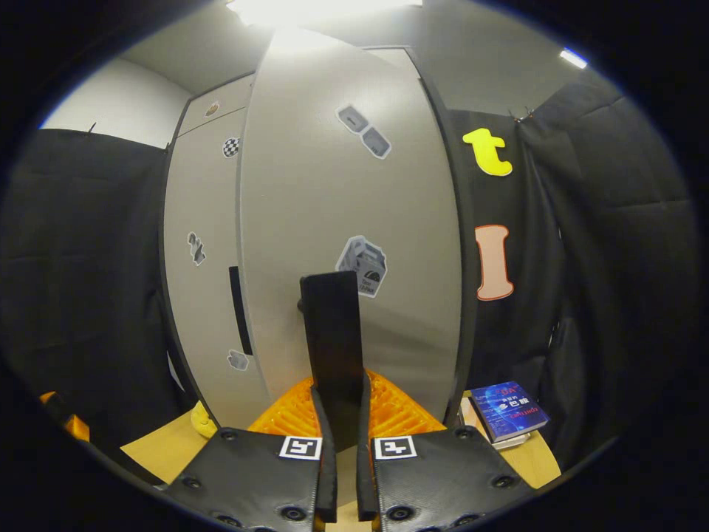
Query: How far are the point at column 313, row 119 and the point at column 187, row 321 from each other? In millimeters, please. Roughly is fine. Number only.
Result: 204
Query: quick check: the point at column 432, row 248 or the point at column 272, row 412 closer to cam?
Result: point at column 272, row 412
Query: Say the depth of the point at column 395, row 426. In millimeters, please. Roughly is fine. Number only.
Result: 77
Query: Camera-to-point at column 240, row 207 range? In millimeters, please. Roughly is fine. Number only.
Result: 148
Query: Find the depth of the point at column 313, row 119. In millimeters, please. Roughly is fine. Number only.
Result: 146
Query: What's the camera depth reading for the point at column 223, row 375? In millimeters, please. Roughly is fine. Number only.
Result: 146
Query: Range to the point at column 187, row 321? In millimeters, please. Roughly is fine. Number only.
Result: 150
